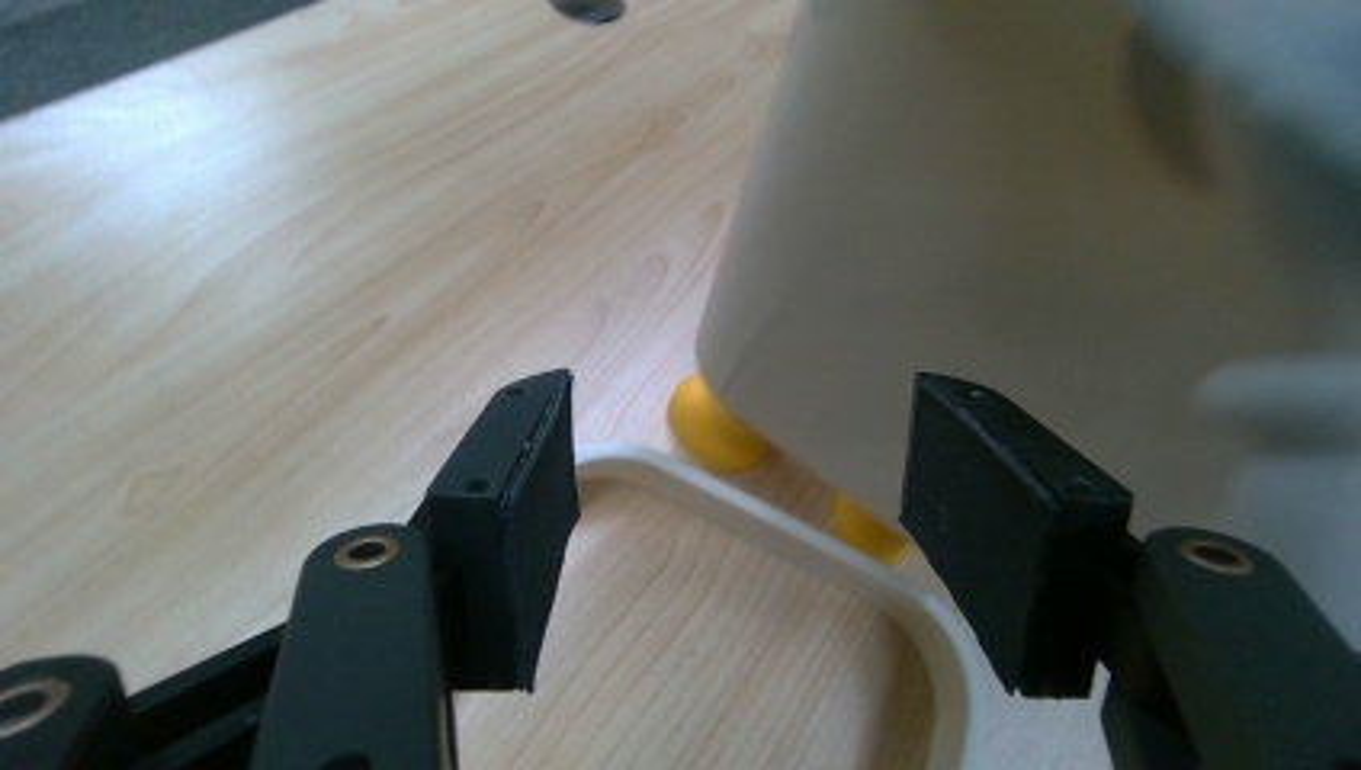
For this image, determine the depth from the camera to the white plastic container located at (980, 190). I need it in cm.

13.8 centimetres

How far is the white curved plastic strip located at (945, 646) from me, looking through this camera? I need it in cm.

26.9 centimetres

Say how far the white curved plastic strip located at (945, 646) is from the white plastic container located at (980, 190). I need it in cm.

19.7 centimetres

